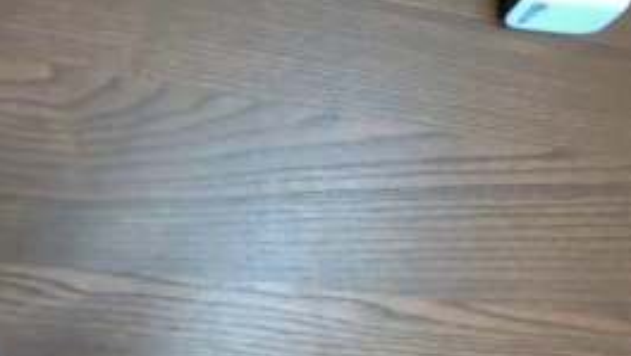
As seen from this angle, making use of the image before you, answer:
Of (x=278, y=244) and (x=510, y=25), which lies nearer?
(x=278, y=244)

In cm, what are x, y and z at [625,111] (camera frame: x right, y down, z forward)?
(25.2, -5.4, 60.6)

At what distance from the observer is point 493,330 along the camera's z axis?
1.802 feet

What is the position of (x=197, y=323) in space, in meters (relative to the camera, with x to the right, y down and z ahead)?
(-0.072, 0.089, 0.501)

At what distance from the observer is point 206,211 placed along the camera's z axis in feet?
1.679

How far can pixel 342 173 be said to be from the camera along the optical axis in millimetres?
538

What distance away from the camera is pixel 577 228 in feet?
1.900

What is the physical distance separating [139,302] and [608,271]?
0.341 m

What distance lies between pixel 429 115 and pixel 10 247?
28.5 cm

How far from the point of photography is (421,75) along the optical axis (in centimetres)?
56.4

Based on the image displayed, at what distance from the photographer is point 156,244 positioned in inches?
19.74

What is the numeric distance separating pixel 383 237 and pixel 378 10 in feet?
0.542

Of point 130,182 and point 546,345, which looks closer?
point 130,182

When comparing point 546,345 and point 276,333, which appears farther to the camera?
point 546,345

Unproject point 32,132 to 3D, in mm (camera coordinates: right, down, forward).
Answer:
(-171, -29, 492)

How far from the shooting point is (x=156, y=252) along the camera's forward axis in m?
0.501

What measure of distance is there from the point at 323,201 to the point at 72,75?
0.180 meters

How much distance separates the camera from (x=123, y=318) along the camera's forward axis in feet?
1.608

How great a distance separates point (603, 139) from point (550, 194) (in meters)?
0.068

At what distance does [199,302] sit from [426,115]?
203 mm

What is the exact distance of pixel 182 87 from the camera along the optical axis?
51.9 cm
